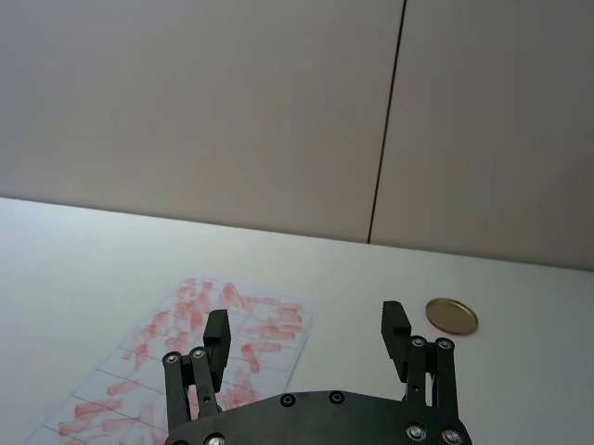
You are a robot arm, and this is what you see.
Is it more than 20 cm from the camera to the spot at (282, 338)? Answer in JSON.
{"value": true}
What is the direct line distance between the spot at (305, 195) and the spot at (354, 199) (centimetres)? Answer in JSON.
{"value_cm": 8.0}
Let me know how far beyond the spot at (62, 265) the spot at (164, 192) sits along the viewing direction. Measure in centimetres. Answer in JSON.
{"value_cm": 11.3}
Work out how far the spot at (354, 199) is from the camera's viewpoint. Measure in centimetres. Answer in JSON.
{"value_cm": 59.9}
